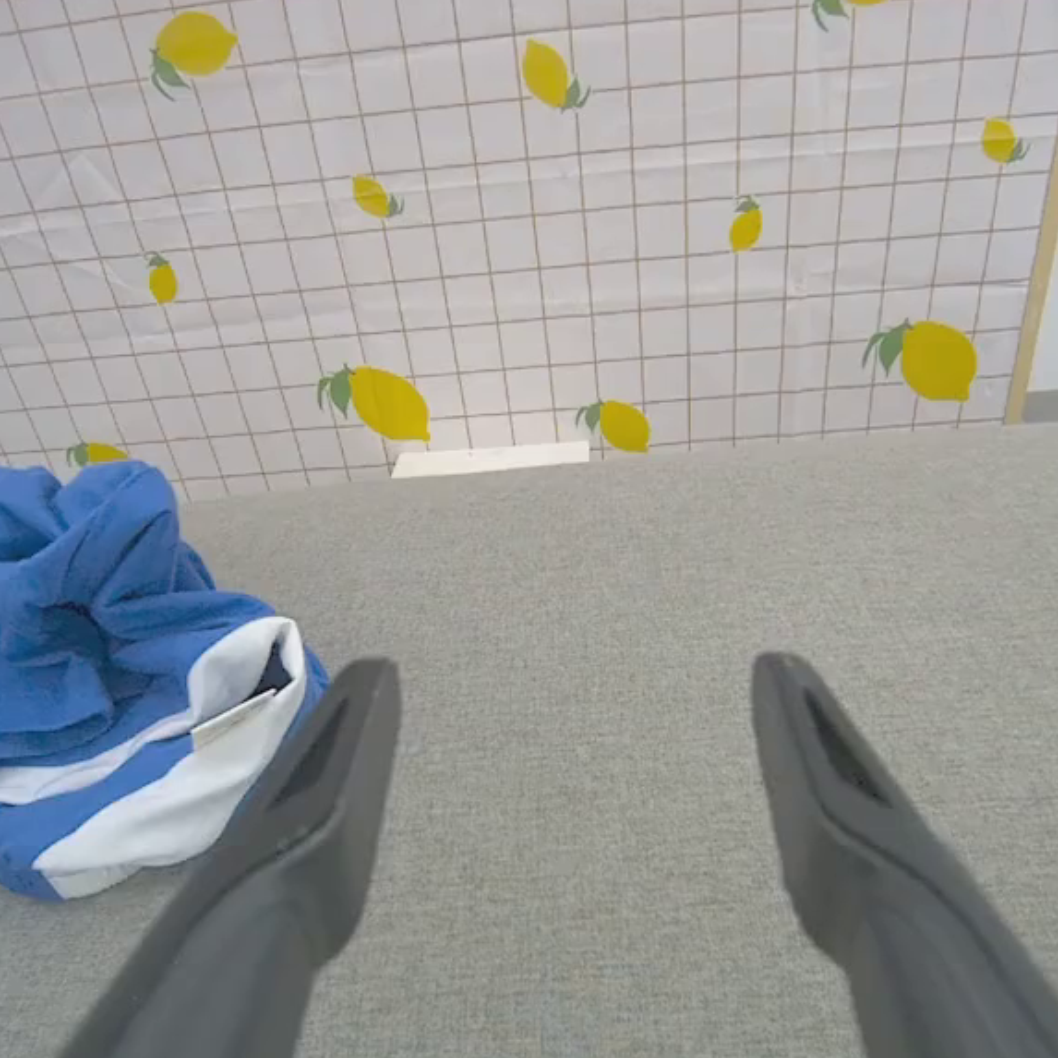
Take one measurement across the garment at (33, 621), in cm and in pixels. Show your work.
Physical span ≈ 14.6 cm
Endpoints: (7, 468), (82, 897)
Apparent span = √((82 − 7)² + (897 − 468)²) = 436 px
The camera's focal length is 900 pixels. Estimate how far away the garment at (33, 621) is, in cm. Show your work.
Distance = focal length × physical span ÷ apparent span = 900 × 14.6 ÷ 436 = 30.1 cm
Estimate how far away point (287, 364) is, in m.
0.96
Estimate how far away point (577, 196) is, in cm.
85.4
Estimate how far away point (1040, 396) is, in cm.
114.6
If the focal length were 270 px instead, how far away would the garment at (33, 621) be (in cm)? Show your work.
Distance = focal length × physical span ÷ apparent span = 270 × 14.6 ÷ 436 = 9.0 cm
